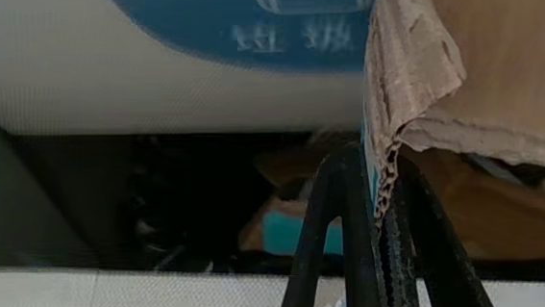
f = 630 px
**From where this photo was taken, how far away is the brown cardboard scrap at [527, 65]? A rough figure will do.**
Roughly 12 cm.

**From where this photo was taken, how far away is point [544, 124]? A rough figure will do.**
Roughly 12 cm.

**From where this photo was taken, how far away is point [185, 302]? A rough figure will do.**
Roughly 20 cm.

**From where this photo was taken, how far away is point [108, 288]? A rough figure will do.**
Roughly 21 cm.

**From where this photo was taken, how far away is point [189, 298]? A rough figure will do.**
Roughly 20 cm.

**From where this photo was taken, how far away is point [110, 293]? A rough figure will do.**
Roughly 21 cm.

